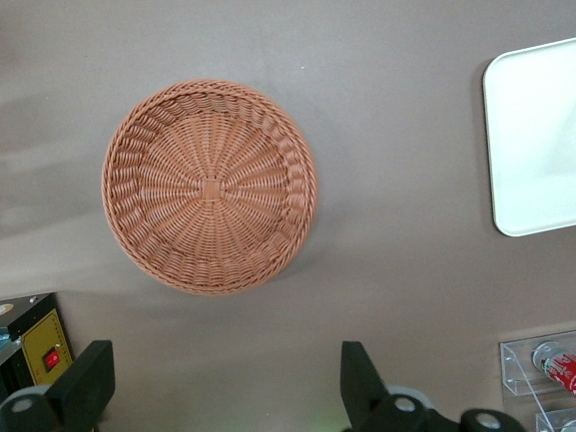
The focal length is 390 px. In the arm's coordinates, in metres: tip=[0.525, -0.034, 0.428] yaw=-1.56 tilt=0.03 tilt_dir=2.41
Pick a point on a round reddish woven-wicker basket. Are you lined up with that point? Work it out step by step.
Round reddish woven-wicker basket: pixel (209, 186)
Going straight down, the gripper lands at: (254, 207)
Offset right in the picture ≈ -0.066 m
Offset up in the picture ≈ 0.032 m
Picture right, in the arm's axes = (cos(yaw), sin(yaw)) = (cos(-1.56), sin(-1.56)) = (0.011, -1.000)
Picture up, in the arm's axes = (-sin(yaw), cos(yaw)) = (1.000, 0.011)
Move = offset right × picture right + offset up × picture up = -0.066 × (0.011, -1.000) + 0.032 × (1.000, 0.011) = (0.031, 0.066) m
Target = tip + move = (0.525, -0.034) + (0.031, 0.066) = (0.556, 0.032) m
Length of the move = √(0.031² + 0.066²) = 0.073 m
Lined up (within 0.02 m)? 0.073 ≥ 0.02, so no
